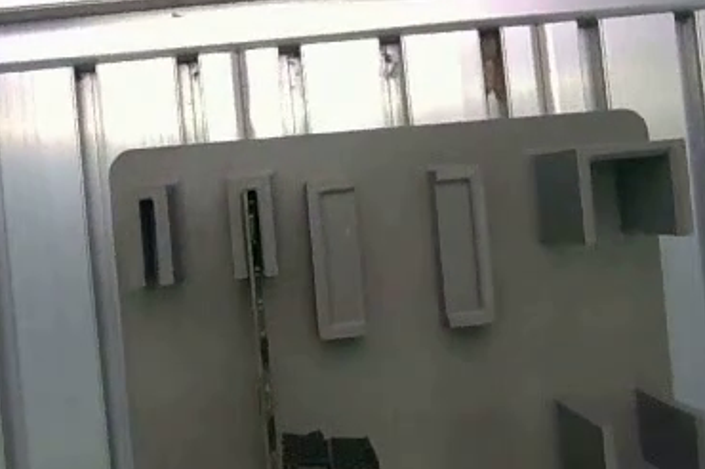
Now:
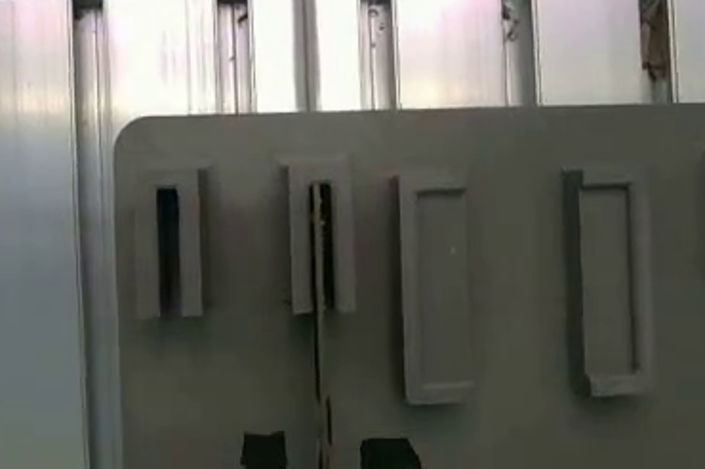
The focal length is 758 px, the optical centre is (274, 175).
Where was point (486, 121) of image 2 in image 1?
[367, 139]
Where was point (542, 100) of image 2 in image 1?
[413, 119]
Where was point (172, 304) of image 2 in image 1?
[153, 277]
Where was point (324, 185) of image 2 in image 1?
[252, 192]
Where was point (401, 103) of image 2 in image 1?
[310, 128]
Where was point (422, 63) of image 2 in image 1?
[325, 98]
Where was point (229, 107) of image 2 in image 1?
[189, 138]
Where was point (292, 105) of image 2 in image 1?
[234, 134]
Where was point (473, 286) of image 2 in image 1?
[366, 256]
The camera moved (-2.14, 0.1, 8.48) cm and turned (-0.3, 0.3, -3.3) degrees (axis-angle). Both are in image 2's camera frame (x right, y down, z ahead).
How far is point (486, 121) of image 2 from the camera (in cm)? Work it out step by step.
In image 1: (367, 139)
Lens distortion: small
Corrected for the turn = (367, 139) rotated by (0.3, -0.3, 3.3) degrees = (365, 140)
Disparity in x = 365 - 486 = -121 px
Pixels from centre = 365 - 274 = 91 px
Depth = (focal length · move right - pixels from centre · move ahead) / disparity = (758 · (-2.14) - 91 · 8.48) / (-121) = (-1622.12 - 771.68) / (-121) = -2393.8 / (-121) = 19.8 cm
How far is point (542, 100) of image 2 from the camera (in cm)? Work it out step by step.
In image 1: (413, 119)
Lens distortion: small
Corrected for the turn = (413, 119) rotated by (0.3, -0.3, 3.3) degrees = (412, 123)
Disparity in x = 412 - 542 = -130 px
Pixels from centre = 412 - 274 = 138 px
Depth = (focal length · move right - pixels from centre · move ahead) / disparity = (758 · (-2.14) - 138 · 8.48) / (-130) = (-1622.12 - 1170.24) / (-130) = -2792.36 / (-130) = 21.5 cm
